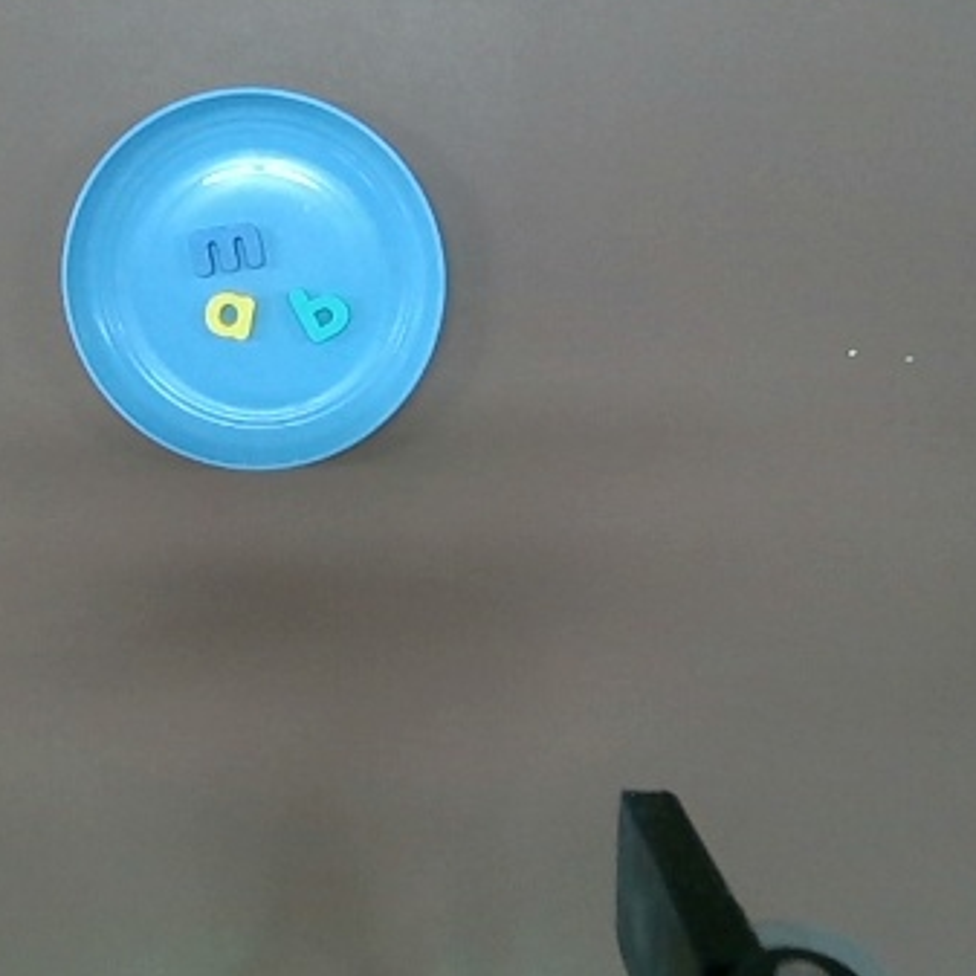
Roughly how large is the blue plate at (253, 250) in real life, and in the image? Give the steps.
Real size ≈ 19.7 cm
Opposite edges: (82, 193), (424, 364)
Size in the image = sqrt((424 - 82)^2 + (364 - 193)^2) = 382 px
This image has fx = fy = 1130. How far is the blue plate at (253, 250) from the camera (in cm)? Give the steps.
Depth = focal length * real size / size in the image = 1130 * 19.7 / 382 = 58.3 cm
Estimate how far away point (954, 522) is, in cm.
63.4
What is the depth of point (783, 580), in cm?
63.9
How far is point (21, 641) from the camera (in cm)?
64.2
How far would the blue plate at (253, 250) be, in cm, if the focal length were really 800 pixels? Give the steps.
Depth = focal length * real size / size in the image = 800 * 19.7 / 382 = 41.3 cm
